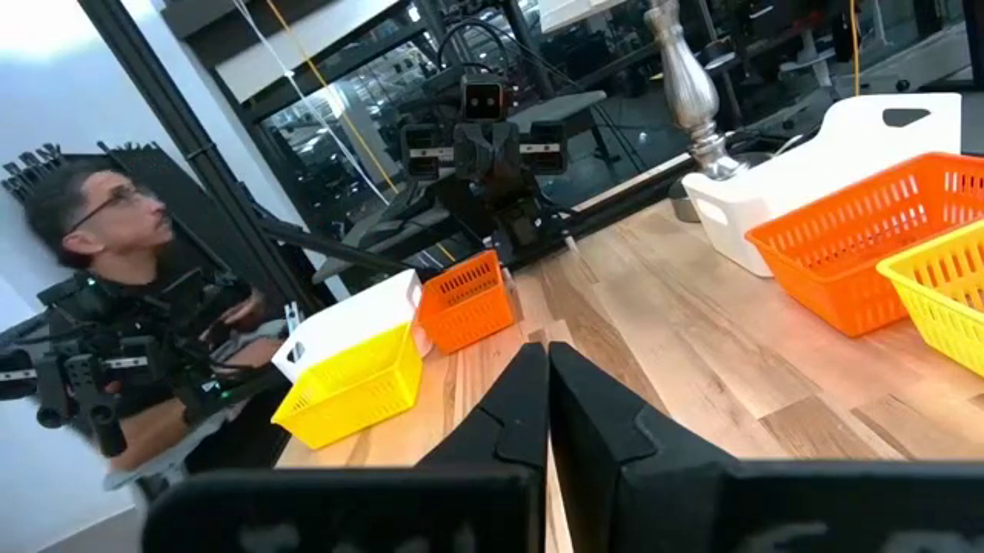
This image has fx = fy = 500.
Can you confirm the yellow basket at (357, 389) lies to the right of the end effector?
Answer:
no
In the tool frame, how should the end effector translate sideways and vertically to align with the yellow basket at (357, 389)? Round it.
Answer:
The gripper should go 16 centimeters left and 23 centimeters down.
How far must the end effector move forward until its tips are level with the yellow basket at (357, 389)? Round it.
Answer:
Something like 34 centimeters.
